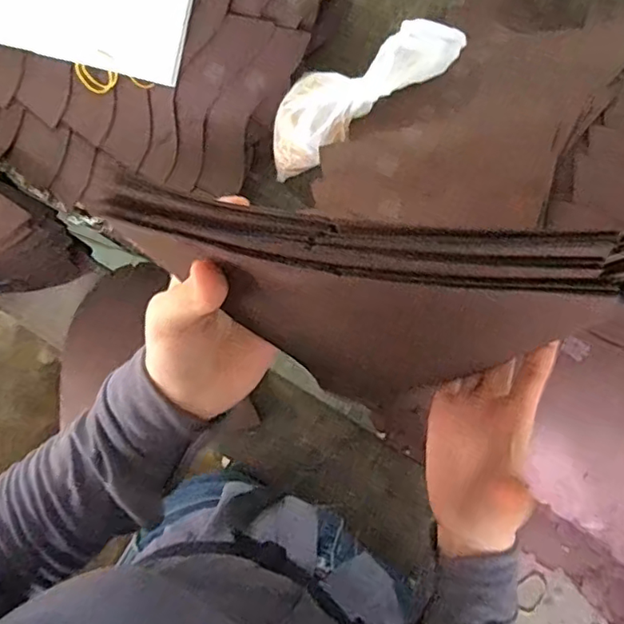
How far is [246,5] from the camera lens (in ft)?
2.208

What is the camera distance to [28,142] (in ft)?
2.265

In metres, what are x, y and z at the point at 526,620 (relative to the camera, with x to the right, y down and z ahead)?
(0.256, 0.362, 0.681)

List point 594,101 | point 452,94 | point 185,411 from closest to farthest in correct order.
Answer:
point 185,411, point 594,101, point 452,94

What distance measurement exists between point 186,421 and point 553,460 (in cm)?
42.9

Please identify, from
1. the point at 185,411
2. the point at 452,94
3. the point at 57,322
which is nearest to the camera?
the point at 185,411

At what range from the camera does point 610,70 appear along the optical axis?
58.3 cm

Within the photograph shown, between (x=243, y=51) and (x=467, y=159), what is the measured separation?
1.054 feet

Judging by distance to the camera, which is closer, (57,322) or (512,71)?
(512,71)

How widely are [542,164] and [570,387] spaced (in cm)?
23.5

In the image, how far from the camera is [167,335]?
0.280 metres

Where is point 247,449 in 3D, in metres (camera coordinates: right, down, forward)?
(-0.079, 0.171, 0.727)

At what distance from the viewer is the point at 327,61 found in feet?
2.444

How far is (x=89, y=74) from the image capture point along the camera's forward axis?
0.671 meters

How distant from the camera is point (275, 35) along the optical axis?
0.685 meters

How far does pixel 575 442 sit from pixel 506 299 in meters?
0.165

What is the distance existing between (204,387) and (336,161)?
1.394 feet

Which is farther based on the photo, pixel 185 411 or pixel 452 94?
pixel 452 94

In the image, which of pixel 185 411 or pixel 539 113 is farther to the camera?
pixel 539 113

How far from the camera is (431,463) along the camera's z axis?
1.315 ft

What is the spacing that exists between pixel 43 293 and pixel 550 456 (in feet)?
2.125

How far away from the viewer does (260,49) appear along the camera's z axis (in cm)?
68.4

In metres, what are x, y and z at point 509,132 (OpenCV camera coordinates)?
(0.212, -0.193, 0.569)
